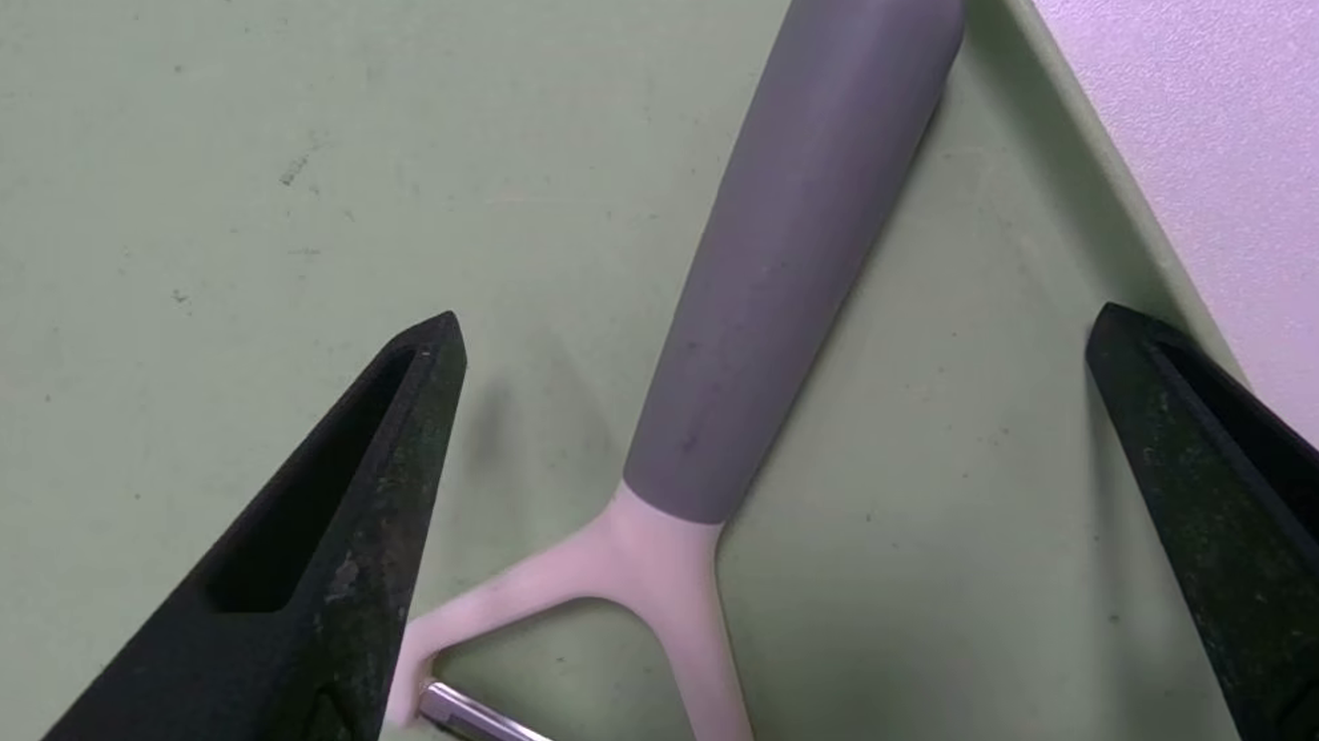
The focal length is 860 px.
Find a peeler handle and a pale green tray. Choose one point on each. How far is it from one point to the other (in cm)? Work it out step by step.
Peeler handle: at (873, 23), depth ≈ 11.0 cm
Pale green tray: at (300, 76), depth ≈ 15.8 cm
Difference across the image ≈ 9.7 cm
Depth difference = 15.8 - 11.0 = 4.8 cm
Total distance = √(difference across the image² + depth difference²) = √(9.7² + 4.8²) = 10.8 cm
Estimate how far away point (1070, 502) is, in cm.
13.7
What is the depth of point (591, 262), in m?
0.153
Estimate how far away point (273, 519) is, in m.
0.084
